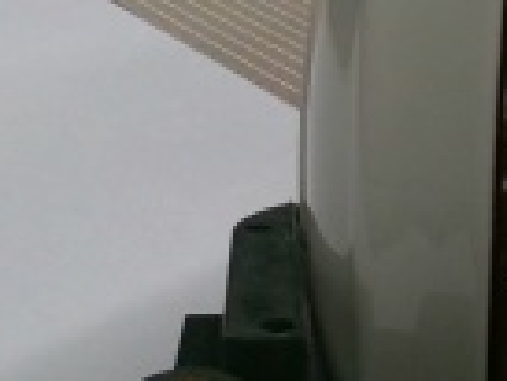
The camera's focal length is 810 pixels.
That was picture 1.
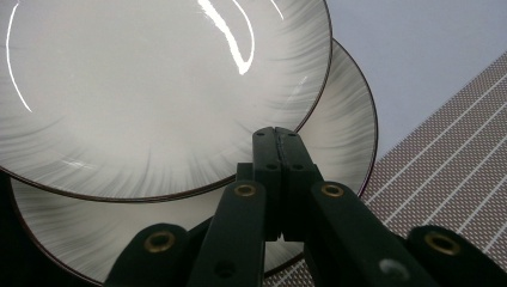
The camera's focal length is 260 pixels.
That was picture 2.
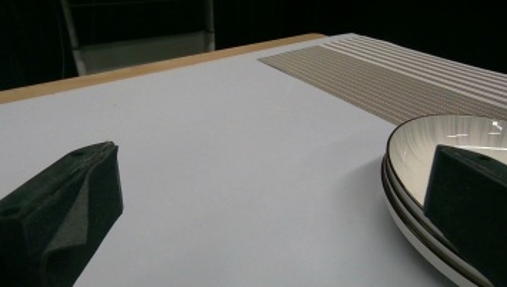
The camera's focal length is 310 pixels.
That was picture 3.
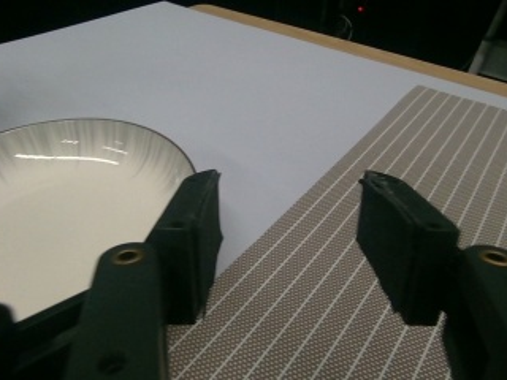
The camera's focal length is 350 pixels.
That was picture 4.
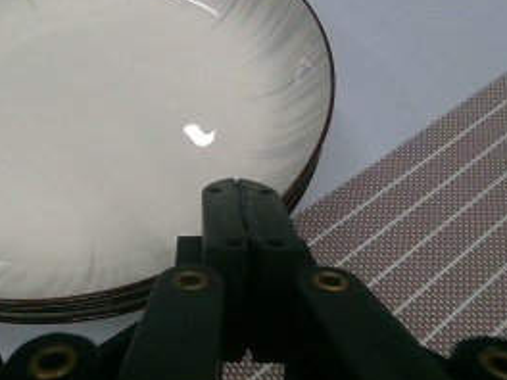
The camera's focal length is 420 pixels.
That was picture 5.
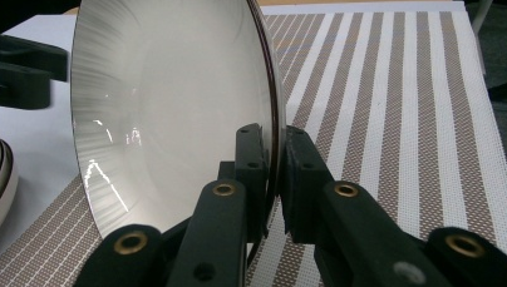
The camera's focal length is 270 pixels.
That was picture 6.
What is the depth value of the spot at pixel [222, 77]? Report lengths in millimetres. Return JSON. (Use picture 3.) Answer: {"value_mm": 451}
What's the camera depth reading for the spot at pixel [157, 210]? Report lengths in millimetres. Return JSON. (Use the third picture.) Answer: {"value_mm": 229}
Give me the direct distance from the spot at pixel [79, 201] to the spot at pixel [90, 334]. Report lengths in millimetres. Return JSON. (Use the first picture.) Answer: {"value_mm": 69}
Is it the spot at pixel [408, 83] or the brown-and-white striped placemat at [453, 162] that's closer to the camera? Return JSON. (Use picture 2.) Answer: {"value": "brown-and-white striped placemat at [453, 162]"}
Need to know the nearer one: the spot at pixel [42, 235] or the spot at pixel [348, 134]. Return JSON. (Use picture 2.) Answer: {"value": "spot at pixel [42, 235]"}
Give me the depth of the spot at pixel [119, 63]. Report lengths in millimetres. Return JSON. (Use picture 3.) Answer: {"value_mm": 1635}
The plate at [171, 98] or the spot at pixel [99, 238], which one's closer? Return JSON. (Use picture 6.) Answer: {"value": "plate at [171, 98]"}
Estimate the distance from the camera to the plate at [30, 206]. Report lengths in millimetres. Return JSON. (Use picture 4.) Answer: {"value_mm": 238}
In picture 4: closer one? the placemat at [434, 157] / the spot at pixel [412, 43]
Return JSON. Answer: {"value": "placemat at [434, 157]"}
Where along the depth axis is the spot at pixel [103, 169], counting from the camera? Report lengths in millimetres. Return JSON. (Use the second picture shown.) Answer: {"value_mm": 139}
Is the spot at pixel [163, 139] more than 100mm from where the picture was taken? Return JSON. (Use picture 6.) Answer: {"value": true}
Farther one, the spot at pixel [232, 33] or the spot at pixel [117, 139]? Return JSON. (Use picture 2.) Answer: {"value": "spot at pixel [232, 33]"}
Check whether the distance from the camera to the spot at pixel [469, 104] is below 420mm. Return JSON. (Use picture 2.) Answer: {"value": true}
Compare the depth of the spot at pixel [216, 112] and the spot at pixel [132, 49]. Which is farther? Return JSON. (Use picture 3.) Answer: {"value": "spot at pixel [132, 49]"}
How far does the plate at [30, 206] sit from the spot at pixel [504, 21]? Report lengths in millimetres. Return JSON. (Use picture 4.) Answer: {"value_mm": 1713}
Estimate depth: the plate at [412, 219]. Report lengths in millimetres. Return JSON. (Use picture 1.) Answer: {"value_mm": 71}
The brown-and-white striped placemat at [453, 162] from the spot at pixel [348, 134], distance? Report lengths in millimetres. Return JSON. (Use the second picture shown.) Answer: {"value_mm": 70}
